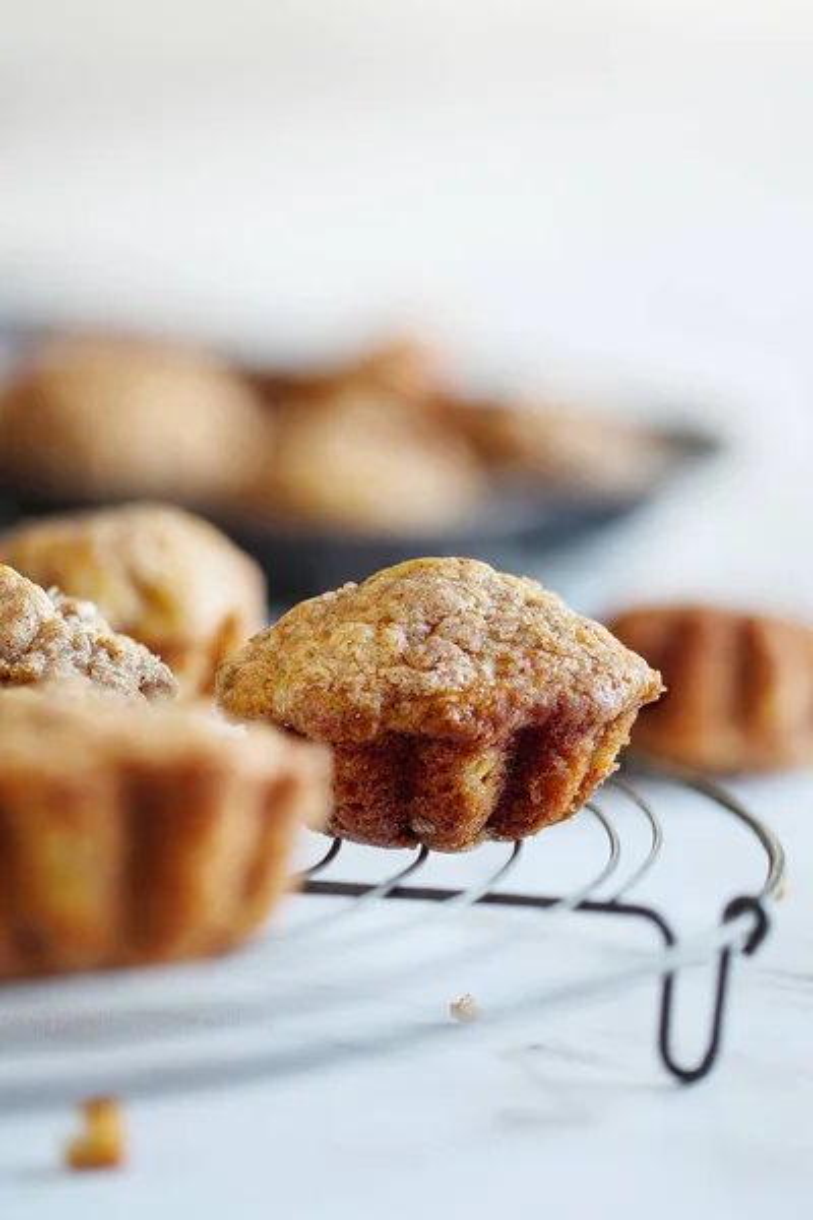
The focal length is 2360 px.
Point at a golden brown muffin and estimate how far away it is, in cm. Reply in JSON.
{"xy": [446, 702], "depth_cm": 38.7}
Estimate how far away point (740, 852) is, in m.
0.53
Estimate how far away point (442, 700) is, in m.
0.39
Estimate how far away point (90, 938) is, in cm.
33.3
